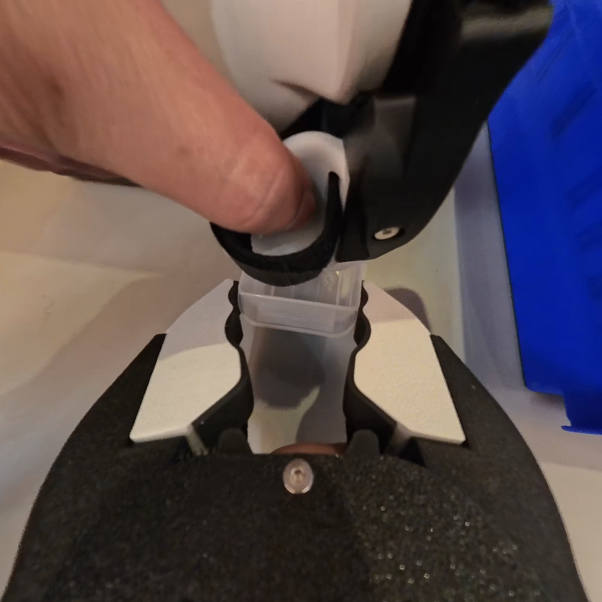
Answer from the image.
Seen from the camera, the small translucent plastic box at pixel [296, 325] lies at a depth of 12.1 cm.
The surface at [59, 234] is at a depth of 19.5 cm.
The surface at [504, 164] lies at roughly 18.4 cm from the camera.
From the camera, the surface at [41, 369] is more distant than the surface at [595, 369] by 5.7 cm.
The range from the camera to the surface at [6, 156] is 5.6 cm.
Judging by eye, the surface at [487, 394] is 6.9 cm from the camera.
